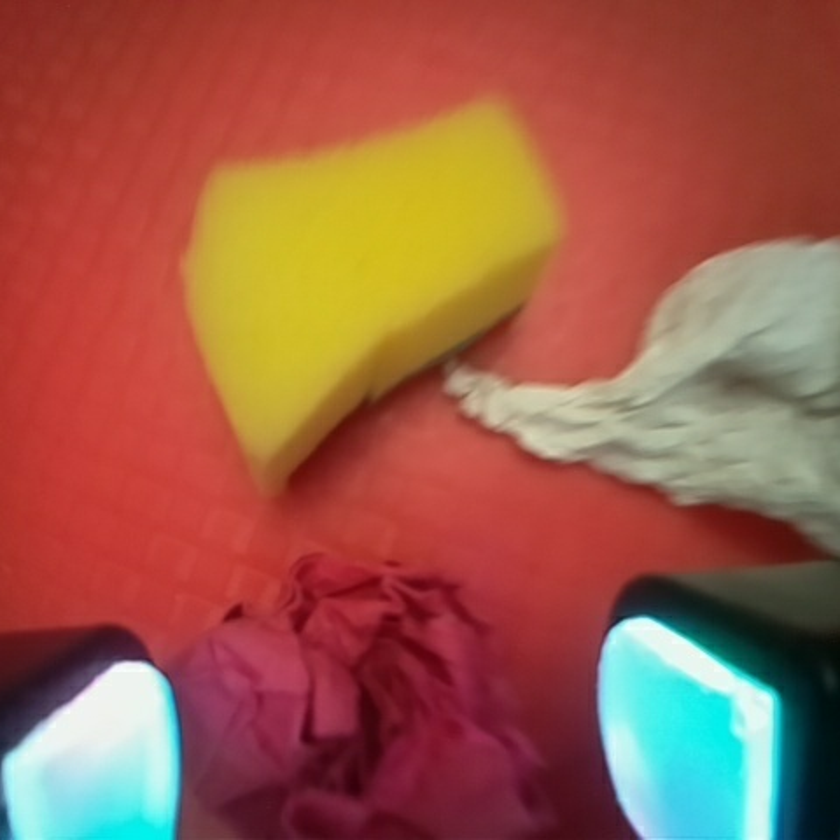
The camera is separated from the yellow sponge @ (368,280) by 3 inches.
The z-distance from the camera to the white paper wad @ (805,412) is 4 inches.
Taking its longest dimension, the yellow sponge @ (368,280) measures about 2 inches.
